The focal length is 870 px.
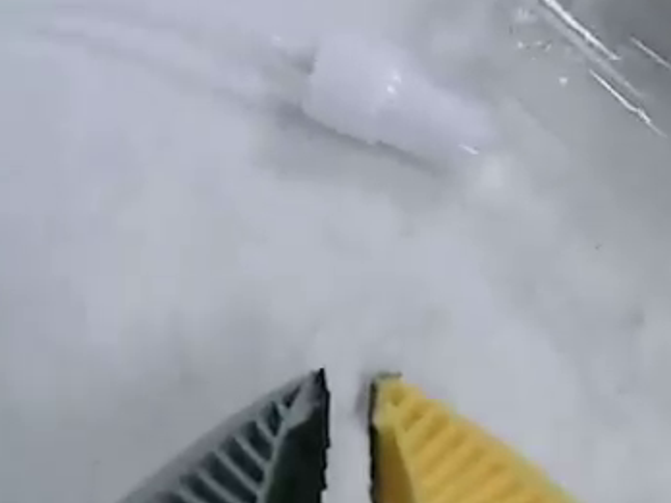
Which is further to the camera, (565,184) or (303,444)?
(565,184)

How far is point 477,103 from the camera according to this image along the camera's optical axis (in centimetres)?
20.1

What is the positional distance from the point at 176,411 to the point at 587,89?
11.6cm

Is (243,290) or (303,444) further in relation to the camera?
(243,290)

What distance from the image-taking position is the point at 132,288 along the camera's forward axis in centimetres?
19.5

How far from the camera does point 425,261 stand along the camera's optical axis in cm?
18.8

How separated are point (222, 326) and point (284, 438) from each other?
8.1 centimetres

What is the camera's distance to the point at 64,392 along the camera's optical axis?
0.188m

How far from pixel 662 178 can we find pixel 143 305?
0.385 feet

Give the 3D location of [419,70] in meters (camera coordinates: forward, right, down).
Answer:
(0.205, 0.020, -0.043)

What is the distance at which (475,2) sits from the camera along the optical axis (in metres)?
0.212

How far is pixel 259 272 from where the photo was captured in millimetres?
193

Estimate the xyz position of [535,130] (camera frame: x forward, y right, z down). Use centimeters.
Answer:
(19.6, 4.6, -2.8)

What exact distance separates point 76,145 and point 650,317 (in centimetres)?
13.7

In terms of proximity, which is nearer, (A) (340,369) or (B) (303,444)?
(B) (303,444)

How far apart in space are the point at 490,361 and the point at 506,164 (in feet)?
0.150

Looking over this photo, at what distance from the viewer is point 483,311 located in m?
0.182

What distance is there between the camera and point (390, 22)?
0.213m

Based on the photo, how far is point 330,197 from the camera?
0.197 m

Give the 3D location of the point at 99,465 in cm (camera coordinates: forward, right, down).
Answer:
(18.2, -4.7, 4.3)

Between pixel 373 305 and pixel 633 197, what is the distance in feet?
0.203
